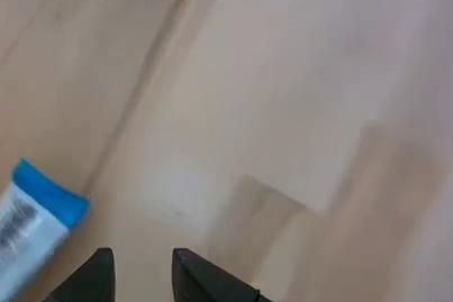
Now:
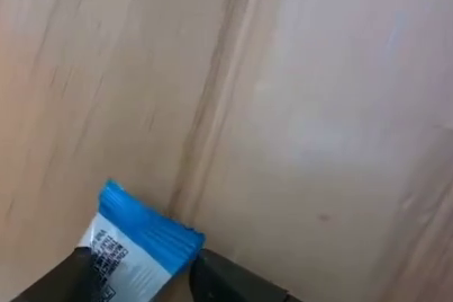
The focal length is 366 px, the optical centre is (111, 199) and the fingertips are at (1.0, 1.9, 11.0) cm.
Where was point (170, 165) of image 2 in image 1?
[89, 157]
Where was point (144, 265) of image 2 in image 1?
[46, 221]
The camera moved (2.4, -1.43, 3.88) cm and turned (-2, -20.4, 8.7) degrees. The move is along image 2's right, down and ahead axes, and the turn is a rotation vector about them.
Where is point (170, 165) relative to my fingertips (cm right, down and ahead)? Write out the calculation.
In image 1: (89, 157)
Lens distortion: small
Corrected for the turn = (89, 157) rotated by (2, 20.4, -8.7) degrees = (215, 136)
Disparity in x = 215 - 170 = 45 px
Pixels from centre = 215 - 111 = 104 px
Depth = (focal length * move right - pixels from centre * move ahead) / disparity = (366 * 2.4 - 104 * 3.88) / 45 = (878.4 - 403.52) / 45 = 474.88 / 45 = 10.6 cm
Right of the camera = (x - centre x) * depth / focal length = (170 - 111) * 10.6 / 366 = 1.7 cm
Down from the camera = (y - centre y) * depth / focal length = (165 - 199) * 10.6 / 366 = -1.0 cm
From the fingertips = (right, down, depth) - fingertips = (1.7, -1.0, 10.6) - (1.0, 1.9, 11.0) = (0.7, -2.9, -0.4) cm
Would closing now pinch that exact spot? no
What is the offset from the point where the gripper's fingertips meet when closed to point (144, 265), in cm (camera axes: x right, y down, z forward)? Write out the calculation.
In image 1: (46, 221)
Lens distortion: small
Corrected for the turn = (46, 221) rotated by (2, 20.4, -8.7) degrees = (180, 208)
Disparity in y = 208 - 265 = -57 px
Pixels from centre = 208 - 199 = 9 px
Depth = (focal length * move down - pixels from centre * move ahead) / disparity = (366 * (-1.43) - 9 * 3.88) / (-57) = (-523.38 - 34.92) / (-57) = -558.3 / (-57) = 9.8 cm
Right of the camera = (x - centre x) * depth / focal length = (144 - 111) * 9.8 / 366 = 0.9 cm
Down from the camera = (y - centre y) * depth / focal length = (265 - 199) * 9.8 / 366 = 1.8 cm
From the fingertips = (right, down, depth) - fingertips = (0.9, 1.8, 9.8) - (1.0, 1.9, 11.0) = (-0.1, -0.1, -1.2) cm
Would closing now pinch that exact spot? yes
